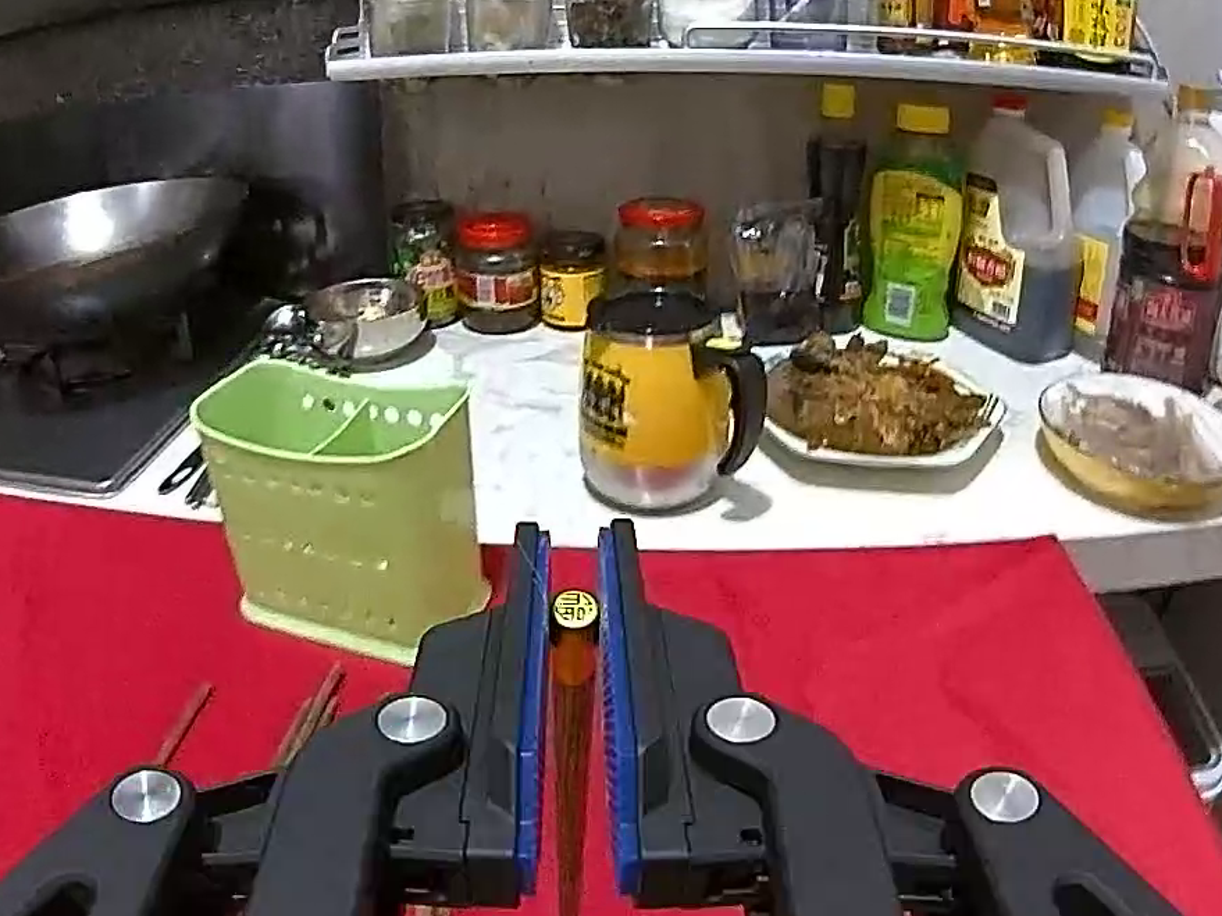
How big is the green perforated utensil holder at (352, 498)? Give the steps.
True size ≈ 16.1 cm
Edges: (326, 369), (353, 653)
Size in the image = sqrt((353 - 326)^2 + (653 - 369)^2) = 285 px
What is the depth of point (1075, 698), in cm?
36.6
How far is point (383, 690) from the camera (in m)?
0.411
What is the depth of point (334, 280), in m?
0.945
